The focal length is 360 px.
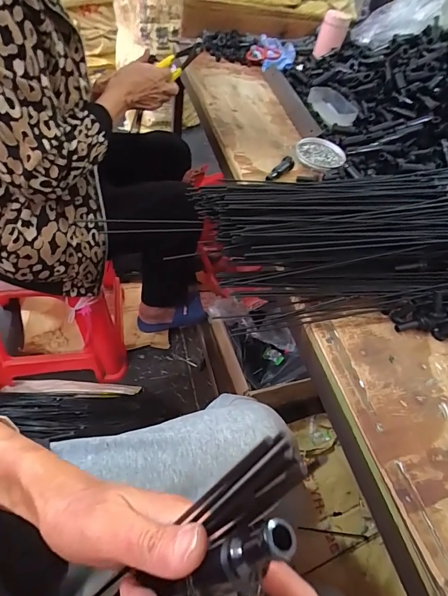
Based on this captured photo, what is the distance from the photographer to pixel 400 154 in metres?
0.666

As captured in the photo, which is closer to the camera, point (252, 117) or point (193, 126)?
point (252, 117)

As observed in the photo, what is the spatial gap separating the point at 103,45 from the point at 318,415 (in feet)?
6.751

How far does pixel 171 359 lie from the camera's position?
1184mm

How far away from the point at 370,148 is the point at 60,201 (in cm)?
57.8

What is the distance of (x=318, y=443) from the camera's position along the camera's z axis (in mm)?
1032

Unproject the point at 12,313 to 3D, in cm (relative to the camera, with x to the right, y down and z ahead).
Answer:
(-71.2, 5.3, 119.8)

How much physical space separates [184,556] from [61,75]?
645mm

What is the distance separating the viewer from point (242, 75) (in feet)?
2.779

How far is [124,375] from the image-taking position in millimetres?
1120

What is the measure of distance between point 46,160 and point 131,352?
752 millimetres

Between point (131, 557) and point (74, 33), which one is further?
point (74, 33)

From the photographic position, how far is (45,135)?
0.507 meters

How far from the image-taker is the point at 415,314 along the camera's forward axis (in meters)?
0.457

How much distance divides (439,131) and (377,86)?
0.573ft

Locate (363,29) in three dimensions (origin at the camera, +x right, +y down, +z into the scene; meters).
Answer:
(0.350, -0.675, 0.905)

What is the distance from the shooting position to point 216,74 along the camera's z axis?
0.837 meters

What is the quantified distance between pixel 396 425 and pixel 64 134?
0.585m

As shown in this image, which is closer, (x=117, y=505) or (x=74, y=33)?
(x=117, y=505)

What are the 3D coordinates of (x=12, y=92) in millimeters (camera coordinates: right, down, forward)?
(-271, -264, 456)

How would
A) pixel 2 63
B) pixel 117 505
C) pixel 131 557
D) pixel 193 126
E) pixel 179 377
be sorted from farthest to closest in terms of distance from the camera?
1. pixel 193 126
2. pixel 179 377
3. pixel 2 63
4. pixel 117 505
5. pixel 131 557

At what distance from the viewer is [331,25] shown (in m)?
0.904

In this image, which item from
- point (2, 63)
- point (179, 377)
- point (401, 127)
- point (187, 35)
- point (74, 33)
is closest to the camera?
point (2, 63)
